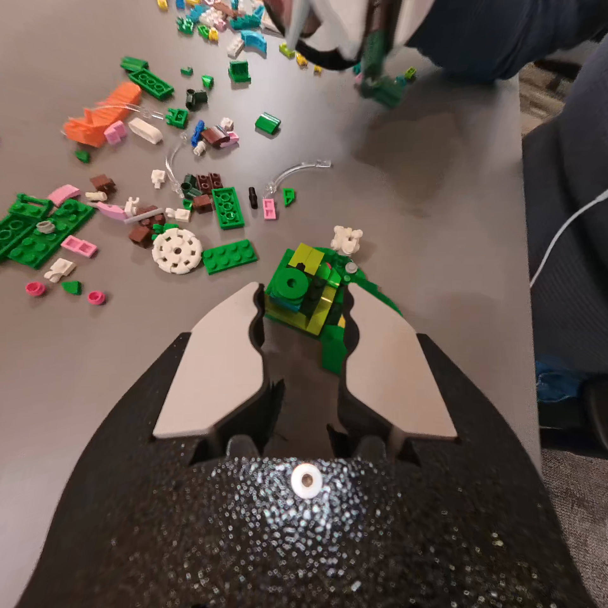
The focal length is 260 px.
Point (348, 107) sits 24.4 cm from the camera.
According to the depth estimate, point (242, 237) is 17.4 cm from the camera.
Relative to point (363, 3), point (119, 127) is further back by 10.1 cm.
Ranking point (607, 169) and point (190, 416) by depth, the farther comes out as point (607, 169).
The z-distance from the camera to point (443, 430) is 6.2 cm.
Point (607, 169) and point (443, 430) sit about 24.7 cm from each other.
